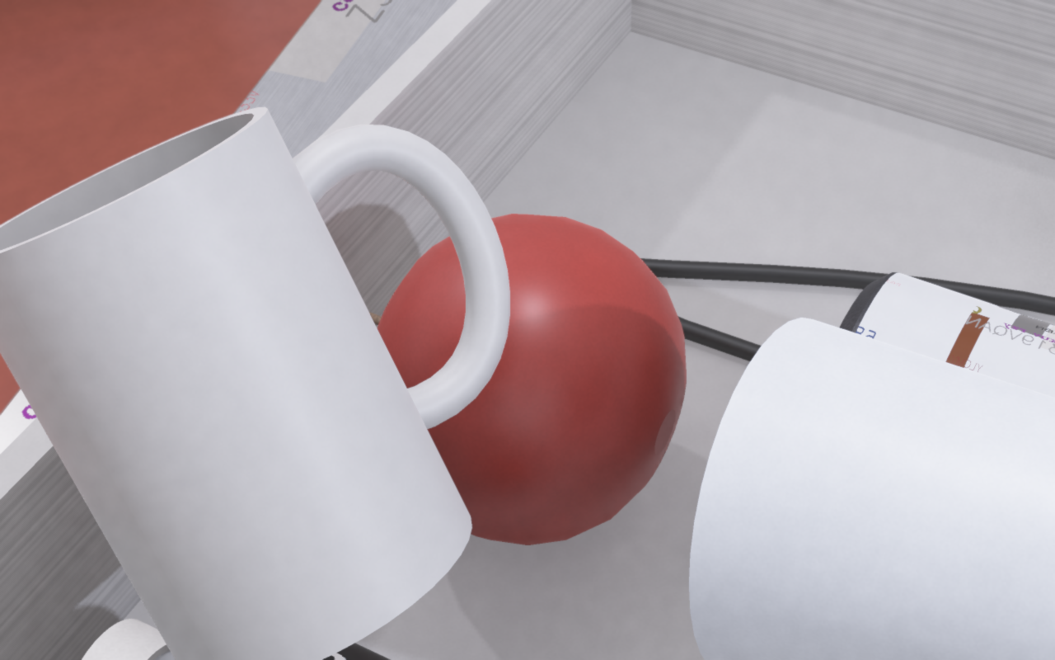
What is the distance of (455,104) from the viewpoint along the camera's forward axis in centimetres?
50.6

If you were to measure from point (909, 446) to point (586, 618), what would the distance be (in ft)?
0.446

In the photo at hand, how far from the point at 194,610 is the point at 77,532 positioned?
79 millimetres

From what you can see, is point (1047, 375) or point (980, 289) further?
point (980, 289)

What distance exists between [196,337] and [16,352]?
0.038 metres

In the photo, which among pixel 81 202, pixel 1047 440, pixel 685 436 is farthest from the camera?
pixel 685 436

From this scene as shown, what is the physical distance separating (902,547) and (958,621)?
0.017 meters

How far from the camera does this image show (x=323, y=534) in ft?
1.078

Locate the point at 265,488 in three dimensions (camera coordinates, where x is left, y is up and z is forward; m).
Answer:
(0.050, -0.030, 0.323)

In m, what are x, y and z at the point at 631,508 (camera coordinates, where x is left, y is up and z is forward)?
(-0.028, -0.048, 0.458)

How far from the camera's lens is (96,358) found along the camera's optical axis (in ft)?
1.034

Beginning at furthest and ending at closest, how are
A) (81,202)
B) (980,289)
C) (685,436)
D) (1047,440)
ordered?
1. (980,289)
2. (685,436)
3. (81,202)
4. (1047,440)

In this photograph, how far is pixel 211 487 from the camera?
1.056 feet

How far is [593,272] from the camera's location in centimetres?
40.6

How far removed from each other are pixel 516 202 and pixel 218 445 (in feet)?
0.800

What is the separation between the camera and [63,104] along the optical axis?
2.048m

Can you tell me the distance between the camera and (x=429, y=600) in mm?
438

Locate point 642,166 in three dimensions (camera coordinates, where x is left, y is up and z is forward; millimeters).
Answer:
(-38, 54, 561)

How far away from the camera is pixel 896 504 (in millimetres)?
317

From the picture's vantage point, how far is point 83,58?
2.115 metres

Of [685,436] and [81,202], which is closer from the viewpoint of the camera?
[81,202]

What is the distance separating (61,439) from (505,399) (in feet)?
0.349

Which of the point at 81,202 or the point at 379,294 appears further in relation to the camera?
the point at 379,294
